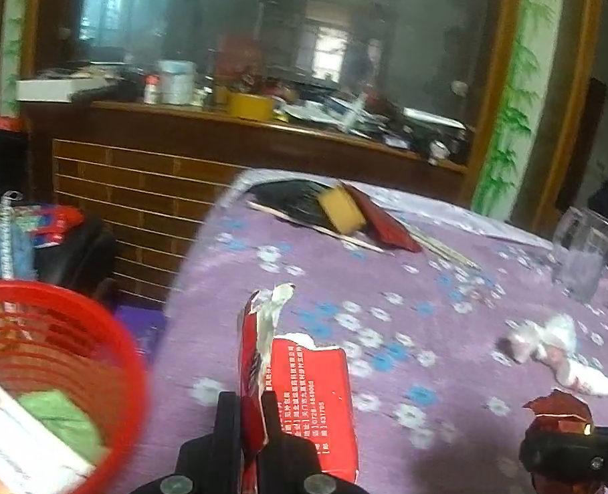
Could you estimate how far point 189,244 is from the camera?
3.364 ft

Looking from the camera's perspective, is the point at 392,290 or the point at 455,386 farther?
the point at 392,290

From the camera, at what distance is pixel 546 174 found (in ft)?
3.314

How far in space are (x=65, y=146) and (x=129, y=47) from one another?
1.147ft

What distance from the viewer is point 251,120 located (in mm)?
899

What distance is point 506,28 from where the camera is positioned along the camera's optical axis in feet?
2.739

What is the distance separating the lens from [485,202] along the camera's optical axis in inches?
45.92

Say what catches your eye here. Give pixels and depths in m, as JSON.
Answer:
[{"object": "torn red packet", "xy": [304, 405], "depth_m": 0.146}]

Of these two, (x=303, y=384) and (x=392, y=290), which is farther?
(x=392, y=290)

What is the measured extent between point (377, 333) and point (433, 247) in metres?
0.296

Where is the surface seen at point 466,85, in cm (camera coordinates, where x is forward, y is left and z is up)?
(101.8, -45.8, 45.4)

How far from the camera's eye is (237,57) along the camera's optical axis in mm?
1018

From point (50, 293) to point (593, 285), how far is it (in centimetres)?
79.2

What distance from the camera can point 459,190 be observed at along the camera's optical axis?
0.994m

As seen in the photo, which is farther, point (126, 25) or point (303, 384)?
point (126, 25)

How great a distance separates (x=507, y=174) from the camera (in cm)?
112.8

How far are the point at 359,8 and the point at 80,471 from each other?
44.54 inches

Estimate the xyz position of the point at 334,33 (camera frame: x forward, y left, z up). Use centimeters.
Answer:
(99.3, -9.5, 57.2)
